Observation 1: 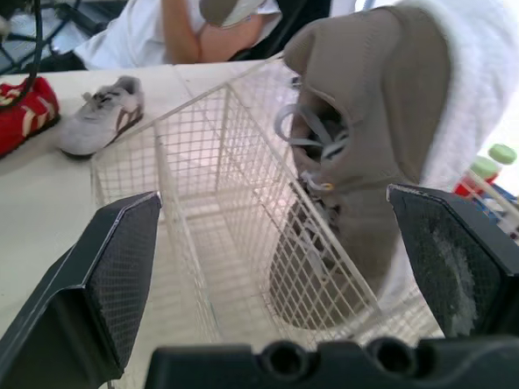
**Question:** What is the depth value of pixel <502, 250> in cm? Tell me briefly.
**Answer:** Roughly 6.4 centimeters.

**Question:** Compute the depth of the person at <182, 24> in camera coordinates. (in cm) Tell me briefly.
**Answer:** About 92.2 centimeters.

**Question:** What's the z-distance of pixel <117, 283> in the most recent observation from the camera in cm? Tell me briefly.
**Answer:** 6.9 centimeters or so.

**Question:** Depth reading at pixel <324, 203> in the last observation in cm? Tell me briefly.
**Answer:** I'd estimate 21.2 centimeters.

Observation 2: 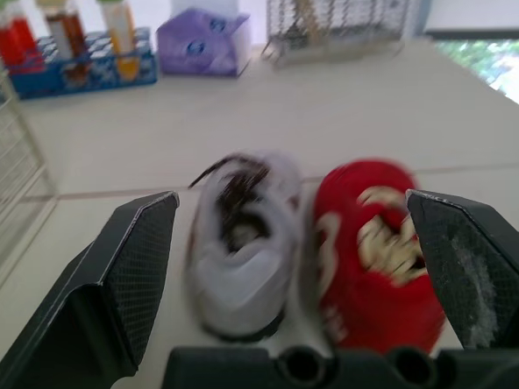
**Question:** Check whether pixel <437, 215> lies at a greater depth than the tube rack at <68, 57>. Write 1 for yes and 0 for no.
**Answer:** 0

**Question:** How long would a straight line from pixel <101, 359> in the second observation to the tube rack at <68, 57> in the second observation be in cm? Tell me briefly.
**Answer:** That's roughly 48.0 centimeters.

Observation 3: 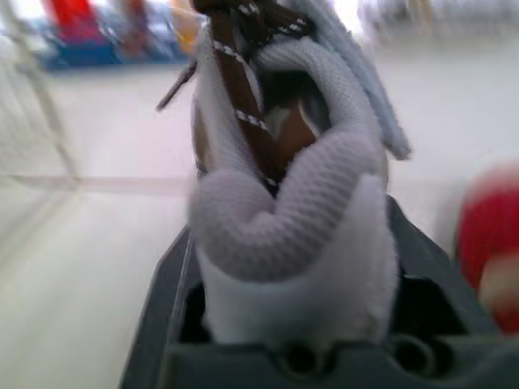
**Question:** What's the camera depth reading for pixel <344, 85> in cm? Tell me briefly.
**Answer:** 6.9 centimeters, roughly.

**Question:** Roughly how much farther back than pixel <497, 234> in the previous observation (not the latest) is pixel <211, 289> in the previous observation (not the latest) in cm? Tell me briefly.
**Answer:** By about 9.3 centimeters.

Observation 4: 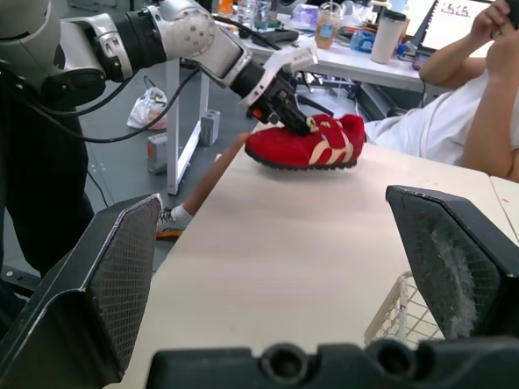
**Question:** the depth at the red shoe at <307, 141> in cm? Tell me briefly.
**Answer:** It's roughly 44.4 centimeters from the lens.

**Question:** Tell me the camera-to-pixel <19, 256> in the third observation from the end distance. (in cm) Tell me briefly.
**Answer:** Close to 22.7 centimeters.

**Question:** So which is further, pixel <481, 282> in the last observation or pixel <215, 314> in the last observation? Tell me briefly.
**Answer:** That's pixel <215, 314> in the last observation.

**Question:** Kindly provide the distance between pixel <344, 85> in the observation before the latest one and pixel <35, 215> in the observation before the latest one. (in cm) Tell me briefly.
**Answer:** The distance is about 19.9 centimeters.

